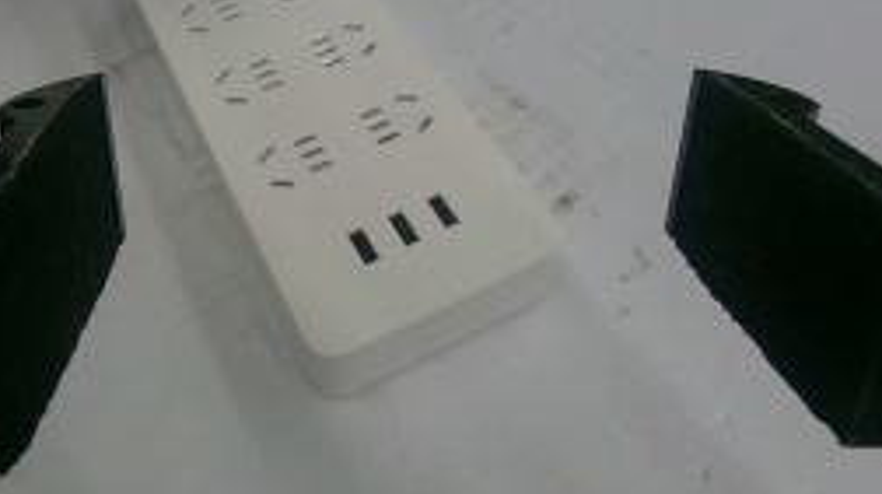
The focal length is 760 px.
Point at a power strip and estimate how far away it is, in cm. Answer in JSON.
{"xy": [400, 225], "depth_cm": 23.7}
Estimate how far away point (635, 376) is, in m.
0.234
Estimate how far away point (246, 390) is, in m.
0.238
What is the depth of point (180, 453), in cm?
22.7
